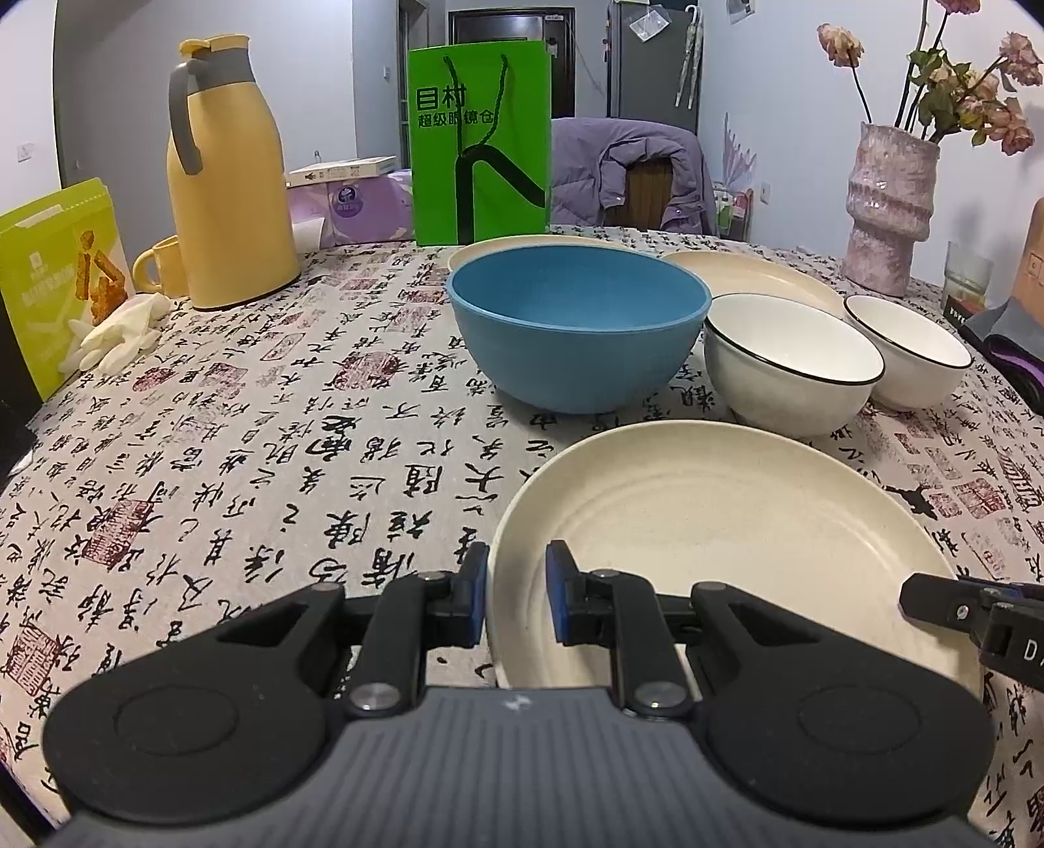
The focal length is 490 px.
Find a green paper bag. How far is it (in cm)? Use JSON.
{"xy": [480, 101], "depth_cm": 48.4}
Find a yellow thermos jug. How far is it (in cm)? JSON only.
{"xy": [226, 184], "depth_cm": 38.0}
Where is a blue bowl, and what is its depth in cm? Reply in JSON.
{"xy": [549, 351], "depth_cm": 21.5}
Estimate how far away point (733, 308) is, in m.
0.281
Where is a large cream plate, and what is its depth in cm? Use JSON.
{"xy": [679, 505], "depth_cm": 20.3}
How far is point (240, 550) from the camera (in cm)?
19.2
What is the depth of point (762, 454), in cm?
21.0
